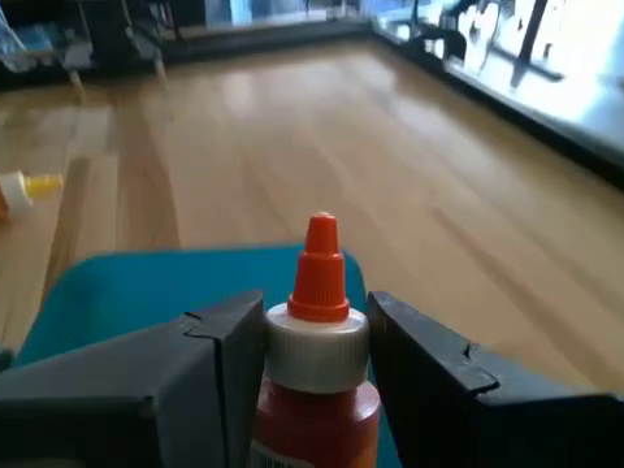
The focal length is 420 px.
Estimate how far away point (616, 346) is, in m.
0.219
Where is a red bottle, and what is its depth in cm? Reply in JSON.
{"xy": [317, 411], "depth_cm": 9.5}
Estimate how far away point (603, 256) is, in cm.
26.7
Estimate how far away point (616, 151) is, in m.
0.324
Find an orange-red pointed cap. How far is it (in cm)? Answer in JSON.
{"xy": [317, 300], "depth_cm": 10.1}
